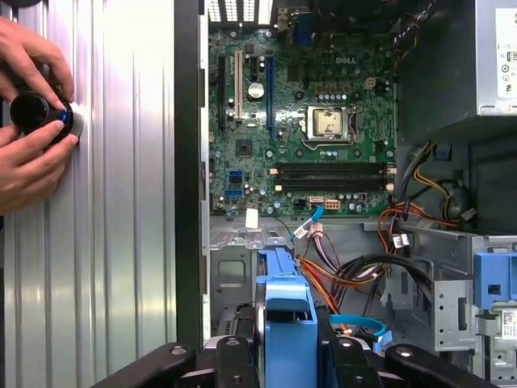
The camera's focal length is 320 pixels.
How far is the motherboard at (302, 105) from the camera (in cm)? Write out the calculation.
Actual span ≈ 22.6 cm
Opposite edges: (302, 41), (302, 214)
Span in pixels = 214 - 41 = 173 px
Distance from the camera = focal length * actual span / span in pixels = 320 * 22.6 / 173 = 41.8 cm
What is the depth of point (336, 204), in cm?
40.7
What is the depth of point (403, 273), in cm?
37.6
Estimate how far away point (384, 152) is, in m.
0.42
